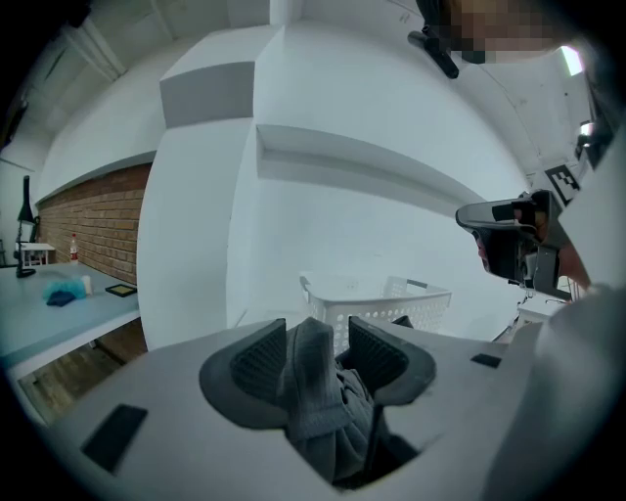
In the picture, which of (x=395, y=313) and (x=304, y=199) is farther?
(x=304, y=199)

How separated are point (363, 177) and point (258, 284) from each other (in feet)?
2.171

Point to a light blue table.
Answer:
(48, 313)

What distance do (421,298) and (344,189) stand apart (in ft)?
1.749

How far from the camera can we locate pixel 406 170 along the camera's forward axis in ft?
2.003

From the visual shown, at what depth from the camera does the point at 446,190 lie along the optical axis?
0.689 metres

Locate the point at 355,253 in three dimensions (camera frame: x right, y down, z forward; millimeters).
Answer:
(173, 18, 626)

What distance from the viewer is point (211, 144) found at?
1.180ft

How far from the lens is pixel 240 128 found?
1.226ft

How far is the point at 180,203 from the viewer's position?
34.6 cm

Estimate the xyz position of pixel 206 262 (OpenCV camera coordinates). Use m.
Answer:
(-0.306, 0.037, 0.360)

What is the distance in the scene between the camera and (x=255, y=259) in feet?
1.841

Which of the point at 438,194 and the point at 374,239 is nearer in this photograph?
the point at 374,239

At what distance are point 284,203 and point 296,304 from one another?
42.2 centimetres

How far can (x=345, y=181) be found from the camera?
62.1 cm

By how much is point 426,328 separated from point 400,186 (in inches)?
26.81

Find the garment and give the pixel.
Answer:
[313,392]

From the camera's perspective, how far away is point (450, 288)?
2.414 feet
